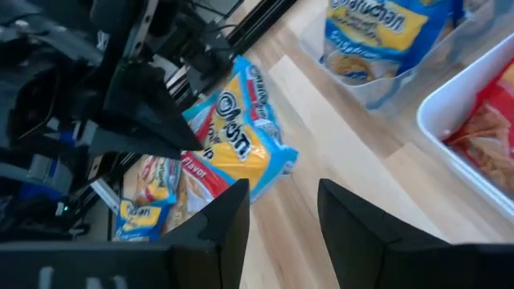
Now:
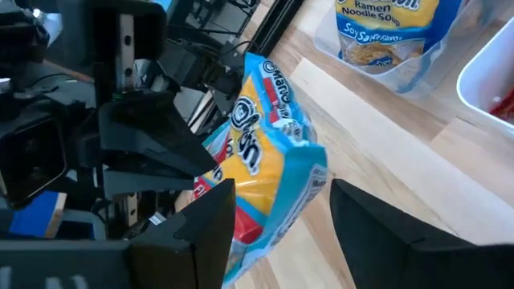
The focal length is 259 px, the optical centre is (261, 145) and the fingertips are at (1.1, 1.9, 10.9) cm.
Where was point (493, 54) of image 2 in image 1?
[451, 91]
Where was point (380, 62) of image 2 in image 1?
[356, 75]
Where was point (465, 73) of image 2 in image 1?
[426, 103]
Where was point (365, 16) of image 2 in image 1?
[352, 28]
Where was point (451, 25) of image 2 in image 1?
[425, 56]
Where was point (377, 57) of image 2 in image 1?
[355, 70]
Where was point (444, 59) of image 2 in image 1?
[412, 86]
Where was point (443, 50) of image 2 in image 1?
[413, 78]
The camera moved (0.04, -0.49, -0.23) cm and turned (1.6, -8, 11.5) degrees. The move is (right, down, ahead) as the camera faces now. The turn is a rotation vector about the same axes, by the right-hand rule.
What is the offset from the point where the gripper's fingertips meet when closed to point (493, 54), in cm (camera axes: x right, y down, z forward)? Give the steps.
Match in image 1: (451, 91)
Lens distortion: small
Corrected for the turn = (451, 91) rotated by (-1.6, 8, -11.5) degrees = (495, 48)
Parallax in y = 48 − 54 = -6 px, too small to triangulate
Depth by eye ≈ 19.2 cm
Right of the camera ≈ 17.4 cm
Down from the camera ≈ -6.9 cm
Offset = (right, down, depth) − fingertips = (17.4, -6.9, 19.2) − (1.1, 1.9, 10.9) = (16.3, -8.8, 8.3) cm
Would the fingertips close on that exact spot? no
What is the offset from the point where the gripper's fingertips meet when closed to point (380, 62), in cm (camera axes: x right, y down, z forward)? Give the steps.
Match in image 1: (356, 75)
Lens distortion: small
Corrected for the turn = (356, 75) rotated by (-1.6, 8, -11.5) degrees = (382, 57)
Parallax in y = 57 − 62 = -5 px, too small to triangulate
Depth by eye ≈ 29.0 cm
Right of the camera = (x − centre x) × depth ÷ focal length = (380 − 261) × 29.0 ÷ 259 = 13.3 cm
Down from the camera = (y − centre y) × depth ÷ focal length = (62 − 145) × 29.0 ÷ 259 = -9.3 cm
Offset = (right, down, depth) − fingertips = (13.3, -9.3, 29.0) − (1.1, 1.9, 10.9) = (12.2, -11.2, 18.1) cm
Would the fingertips close on that exact spot? no
